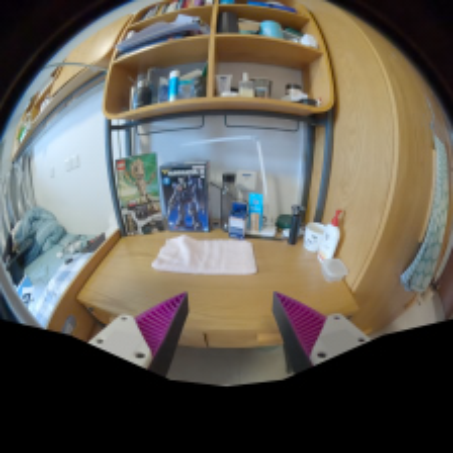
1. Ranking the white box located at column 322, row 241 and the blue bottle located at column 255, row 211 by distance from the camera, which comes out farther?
the blue bottle
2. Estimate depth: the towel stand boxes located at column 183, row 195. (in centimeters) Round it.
roughly 71 cm
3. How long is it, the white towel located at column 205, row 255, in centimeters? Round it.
roughly 35 cm
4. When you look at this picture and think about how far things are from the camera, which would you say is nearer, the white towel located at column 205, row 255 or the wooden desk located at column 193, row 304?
the wooden desk
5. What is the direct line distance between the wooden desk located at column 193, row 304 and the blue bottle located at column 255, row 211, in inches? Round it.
roughly 17 in
